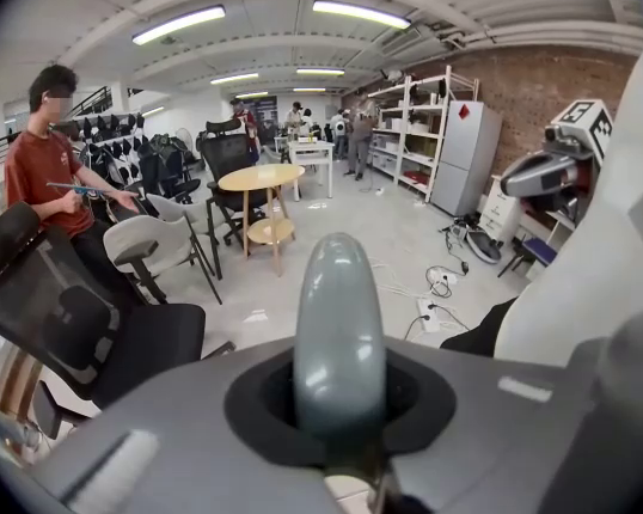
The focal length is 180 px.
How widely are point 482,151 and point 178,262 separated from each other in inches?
121.51

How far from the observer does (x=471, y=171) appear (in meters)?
1.649

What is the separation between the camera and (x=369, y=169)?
405.2 cm

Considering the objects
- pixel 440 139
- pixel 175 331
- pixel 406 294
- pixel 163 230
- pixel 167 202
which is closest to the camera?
pixel 175 331

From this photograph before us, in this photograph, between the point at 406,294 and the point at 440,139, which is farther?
the point at 440,139

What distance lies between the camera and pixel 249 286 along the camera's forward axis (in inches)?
50.74

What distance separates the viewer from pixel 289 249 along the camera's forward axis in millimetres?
1630

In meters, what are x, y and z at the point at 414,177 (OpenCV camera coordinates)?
(1.656, -1.413, 2.815)

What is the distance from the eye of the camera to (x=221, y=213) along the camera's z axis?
1180 millimetres

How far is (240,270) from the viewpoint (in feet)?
4.628

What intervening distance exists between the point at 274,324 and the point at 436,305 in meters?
1.052

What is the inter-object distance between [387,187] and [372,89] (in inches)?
151.66

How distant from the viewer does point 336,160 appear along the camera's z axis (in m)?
4.776

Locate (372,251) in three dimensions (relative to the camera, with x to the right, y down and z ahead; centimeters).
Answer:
(45.8, -4.6, 158.5)

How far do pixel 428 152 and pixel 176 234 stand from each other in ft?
11.386

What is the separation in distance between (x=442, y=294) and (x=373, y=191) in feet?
6.993

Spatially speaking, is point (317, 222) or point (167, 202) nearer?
point (167, 202)

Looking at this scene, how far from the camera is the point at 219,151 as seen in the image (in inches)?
56.48

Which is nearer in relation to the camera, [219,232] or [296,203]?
[219,232]

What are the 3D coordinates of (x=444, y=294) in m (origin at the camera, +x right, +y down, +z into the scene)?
(0.900, 0.290, 1.166)

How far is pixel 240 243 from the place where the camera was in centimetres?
143.0

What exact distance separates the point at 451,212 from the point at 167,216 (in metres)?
3.000

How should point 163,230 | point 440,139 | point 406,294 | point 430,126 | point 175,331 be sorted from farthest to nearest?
point 430,126, point 440,139, point 406,294, point 163,230, point 175,331
